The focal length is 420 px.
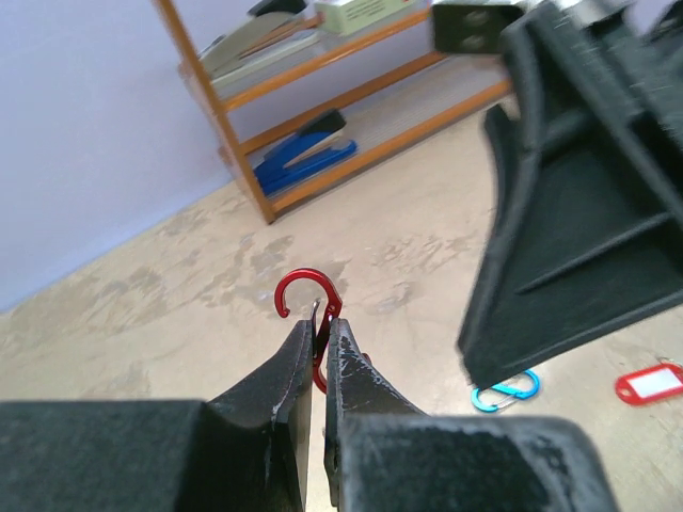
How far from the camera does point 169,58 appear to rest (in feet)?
1.726

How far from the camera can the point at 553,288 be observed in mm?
135

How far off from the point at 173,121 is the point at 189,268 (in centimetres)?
21.6

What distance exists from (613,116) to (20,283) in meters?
0.686

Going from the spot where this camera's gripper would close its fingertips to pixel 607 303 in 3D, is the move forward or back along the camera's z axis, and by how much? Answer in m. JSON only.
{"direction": "back", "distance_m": 0.018}

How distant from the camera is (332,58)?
440 mm

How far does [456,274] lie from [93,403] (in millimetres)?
390

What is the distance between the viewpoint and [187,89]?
556 mm

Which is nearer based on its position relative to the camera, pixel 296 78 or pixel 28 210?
pixel 296 78

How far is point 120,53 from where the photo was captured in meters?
0.493

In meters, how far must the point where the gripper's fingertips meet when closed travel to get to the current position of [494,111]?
0.130

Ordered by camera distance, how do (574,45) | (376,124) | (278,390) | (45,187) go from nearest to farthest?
(278,390), (574,45), (45,187), (376,124)

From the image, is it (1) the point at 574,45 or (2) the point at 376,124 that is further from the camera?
(2) the point at 376,124

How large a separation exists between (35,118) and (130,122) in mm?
101

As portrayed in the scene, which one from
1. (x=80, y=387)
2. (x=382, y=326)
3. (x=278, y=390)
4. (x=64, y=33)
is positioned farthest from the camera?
(x=64, y=33)

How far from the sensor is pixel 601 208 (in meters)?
0.132

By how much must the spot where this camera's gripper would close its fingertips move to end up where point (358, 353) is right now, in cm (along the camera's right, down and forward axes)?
(1.1, 0.0, -3.9)

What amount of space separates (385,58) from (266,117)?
0.234m

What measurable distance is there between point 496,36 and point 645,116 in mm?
92

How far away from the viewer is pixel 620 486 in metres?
0.258

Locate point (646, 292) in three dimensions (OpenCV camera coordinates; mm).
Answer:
(93, 10, 127)

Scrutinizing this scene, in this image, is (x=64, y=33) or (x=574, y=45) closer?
(x=574, y=45)

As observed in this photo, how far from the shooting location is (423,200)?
0.488m

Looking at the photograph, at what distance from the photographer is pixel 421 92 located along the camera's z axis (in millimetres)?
665

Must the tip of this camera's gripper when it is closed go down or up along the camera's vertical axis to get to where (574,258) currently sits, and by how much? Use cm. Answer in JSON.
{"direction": "up", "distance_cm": 2.5}

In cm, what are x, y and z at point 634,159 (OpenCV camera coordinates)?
(8.3, -2.9, 11.8)

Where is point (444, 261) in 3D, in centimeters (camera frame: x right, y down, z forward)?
(9.8, 0.2, 41.7)
